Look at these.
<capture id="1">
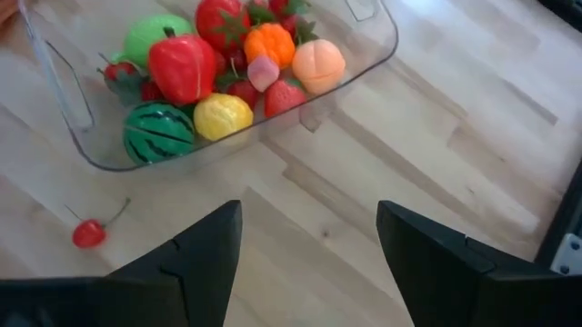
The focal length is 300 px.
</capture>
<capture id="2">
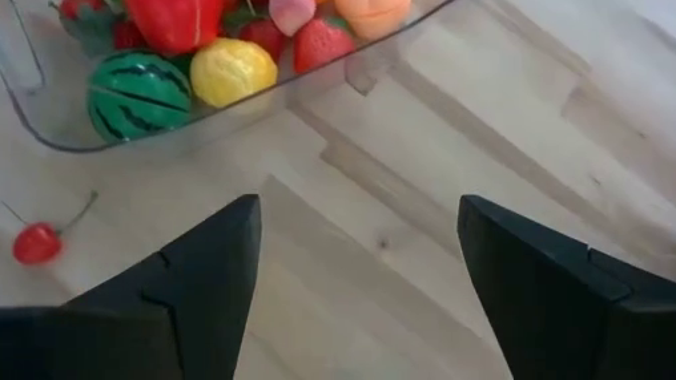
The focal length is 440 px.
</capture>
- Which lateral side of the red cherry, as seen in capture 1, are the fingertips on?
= right
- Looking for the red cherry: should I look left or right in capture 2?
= left
